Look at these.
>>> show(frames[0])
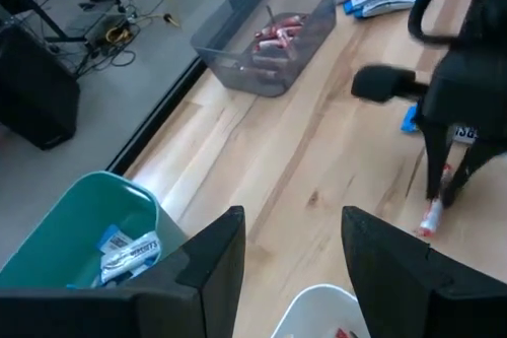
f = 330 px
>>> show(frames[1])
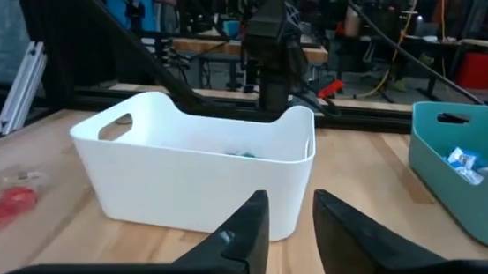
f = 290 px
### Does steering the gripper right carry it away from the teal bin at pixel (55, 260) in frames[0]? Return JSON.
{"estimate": true}

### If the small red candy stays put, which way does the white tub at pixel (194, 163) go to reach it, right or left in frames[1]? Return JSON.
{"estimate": "left"}

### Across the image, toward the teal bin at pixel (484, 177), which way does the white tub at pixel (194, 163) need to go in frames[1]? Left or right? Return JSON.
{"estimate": "right"}

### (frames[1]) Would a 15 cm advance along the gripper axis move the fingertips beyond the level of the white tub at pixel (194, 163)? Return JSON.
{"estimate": true}

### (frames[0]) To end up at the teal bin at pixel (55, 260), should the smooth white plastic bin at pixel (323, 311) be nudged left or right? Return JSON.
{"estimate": "left"}

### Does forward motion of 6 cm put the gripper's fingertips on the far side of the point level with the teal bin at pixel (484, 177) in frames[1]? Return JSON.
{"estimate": false}

